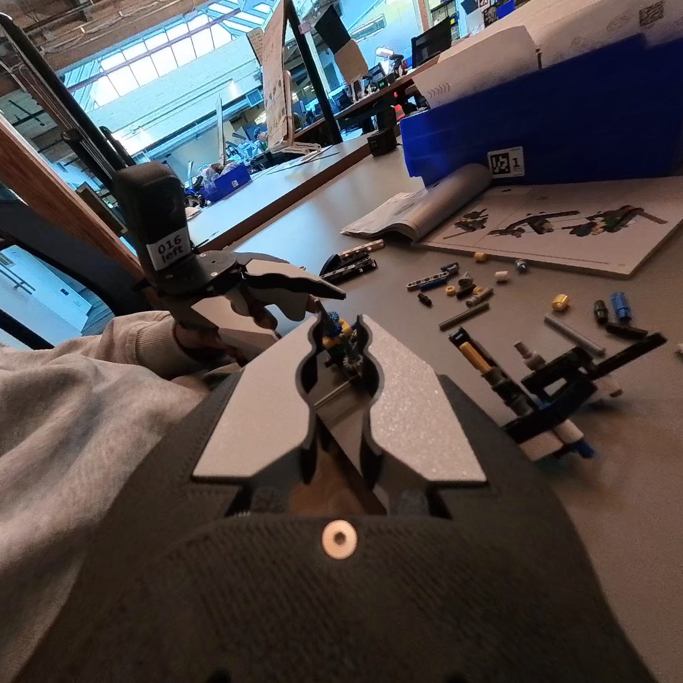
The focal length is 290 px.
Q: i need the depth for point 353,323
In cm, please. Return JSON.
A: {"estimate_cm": 27.1}
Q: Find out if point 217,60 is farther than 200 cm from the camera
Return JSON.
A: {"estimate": true}
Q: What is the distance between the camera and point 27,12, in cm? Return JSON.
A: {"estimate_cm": 353.8}
